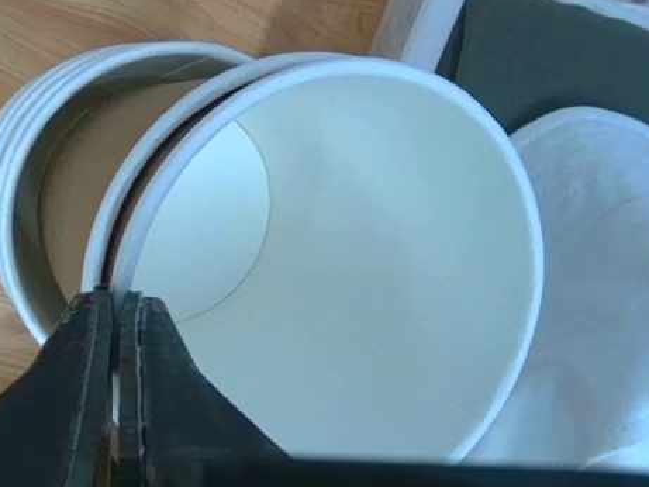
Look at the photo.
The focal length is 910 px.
Operator: what depth is the point at (324, 407) at
(1) 11.2 inches
(2) 7.9 inches
(3) 15.8 inches
(4) 22.3 inches
Robot: (2) 7.9 inches
Operator: Distance from camera to the point at (313, 93): does it exceed 3.2 inches?
(1) No
(2) Yes
Robot: (2) Yes
Operator: What's the range from the camera to the point at (527, 141)?
(1) 29.0 inches
(2) 13.5 inches
Robot: (2) 13.5 inches
Operator: Depth reading at the point at (469, 238)?
(1) 13.2 inches
(2) 7.5 inches
Robot: (2) 7.5 inches
Operator: What depth would a depth sensor at the camera report for the point at (594, 121)?
(1) 13.5 inches
(2) 28.3 inches
(3) 6.4 inches
Robot: (1) 13.5 inches
Operator: What's the depth to the point at (142, 189)?
(1) 26.4 inches
(2) 56.0 inches
(3) 12.4 inches
(4) 5.8 inches
Robot: (4) 5.8 inches
Operator: I want to know how far the point at (525, 89) is from the camera.
(1) 13.9 inches
(2) 28.1 inches
(3) 19.7 inches
Robot: (1) 13.9 inches
Operator: How far is the point at (469, 238) to the point at (527, 141)?
(1) 2.9 inches
(2) 1.3 inches
(3) 0.6 inches
(4) 6.4 inches
Robot: (4) 6.4 inches
